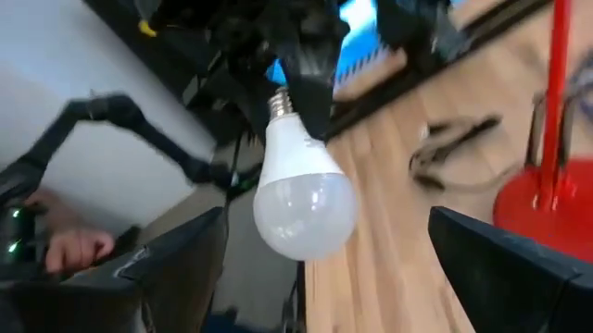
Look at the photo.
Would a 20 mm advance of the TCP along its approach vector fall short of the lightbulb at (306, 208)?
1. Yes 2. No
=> 1
